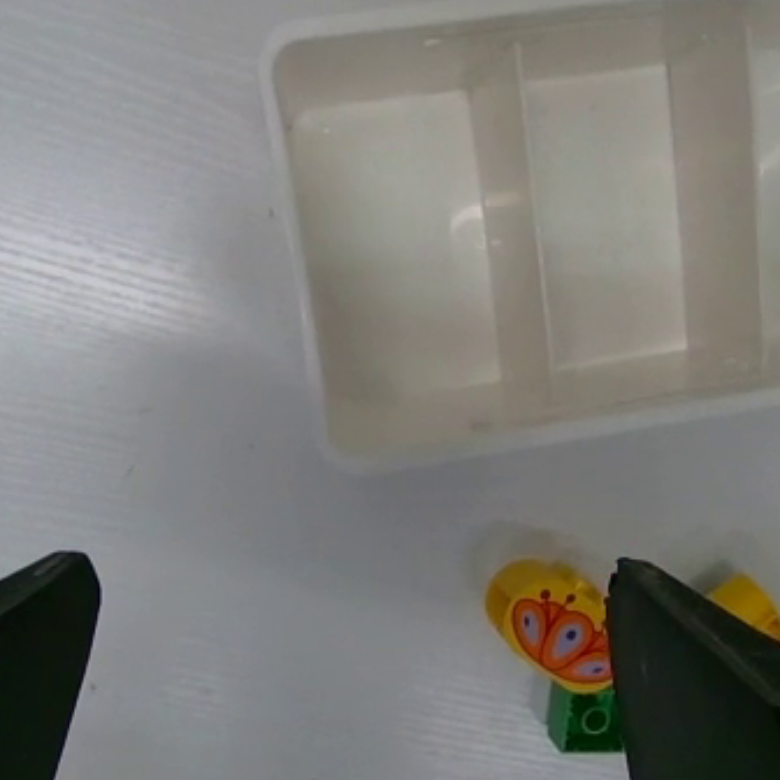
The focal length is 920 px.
1. Which edge of the photo, left or right, is the white tray @ (583, 212) nearer to?
right
2. If the camera pans left, does the small green brick @ (583, 720) leave the frame earlier or later than whatever is at the centre right now?
earlier
3. If the camera had to dodge the small green brick @ (583, 720), which way should it dodge, right or left?
left
